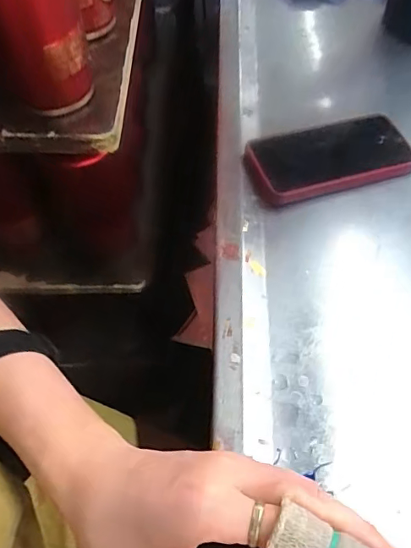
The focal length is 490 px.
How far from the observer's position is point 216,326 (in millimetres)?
404

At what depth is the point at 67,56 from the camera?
1.482ft

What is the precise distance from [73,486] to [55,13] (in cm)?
35.7

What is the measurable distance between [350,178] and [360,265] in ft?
0.326

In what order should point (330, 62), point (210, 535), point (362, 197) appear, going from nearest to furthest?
point (210, 535) < point (362, 197) < point (330, 62)

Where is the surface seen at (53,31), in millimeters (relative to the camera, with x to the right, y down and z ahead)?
(-115, -182, 436)

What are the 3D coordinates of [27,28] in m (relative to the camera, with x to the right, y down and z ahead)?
(-0.134, -0.182, 0.432)

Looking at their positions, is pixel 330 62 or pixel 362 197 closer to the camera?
pixel 362 197

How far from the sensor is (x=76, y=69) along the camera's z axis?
0.462 m

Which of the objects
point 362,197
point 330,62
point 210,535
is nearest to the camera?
point 210,535

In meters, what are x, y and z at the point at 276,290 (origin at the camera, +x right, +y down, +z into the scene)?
(0.065, 0.018, 0.434)

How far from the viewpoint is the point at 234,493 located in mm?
214

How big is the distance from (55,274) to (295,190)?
348 mm

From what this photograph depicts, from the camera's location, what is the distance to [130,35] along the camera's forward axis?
22.46 inches

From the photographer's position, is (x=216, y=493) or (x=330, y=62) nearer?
(x=216, y=493)

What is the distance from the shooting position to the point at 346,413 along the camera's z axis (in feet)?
1.189

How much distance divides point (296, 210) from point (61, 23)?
246 mm

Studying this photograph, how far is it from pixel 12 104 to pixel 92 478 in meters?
0.365

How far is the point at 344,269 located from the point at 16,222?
0.416m

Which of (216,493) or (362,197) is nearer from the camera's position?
(216,493)

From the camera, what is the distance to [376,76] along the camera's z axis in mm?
772

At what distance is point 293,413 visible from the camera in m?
0.364

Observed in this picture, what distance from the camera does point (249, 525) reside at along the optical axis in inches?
8.01
